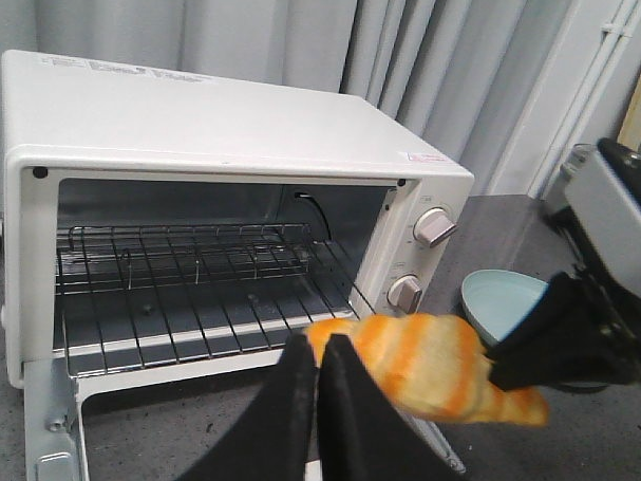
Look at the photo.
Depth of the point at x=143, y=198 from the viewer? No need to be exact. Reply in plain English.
Close to 55 centimetres.
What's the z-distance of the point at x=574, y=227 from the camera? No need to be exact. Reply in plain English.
Estimated at 27 centimetres.
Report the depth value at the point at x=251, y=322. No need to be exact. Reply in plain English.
About 47 centimetres from the camera.
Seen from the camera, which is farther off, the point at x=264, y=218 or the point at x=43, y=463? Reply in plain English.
The point at x=264, y=218 sits farther back.
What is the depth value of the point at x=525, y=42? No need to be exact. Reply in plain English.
Roughly 86 centimetres.
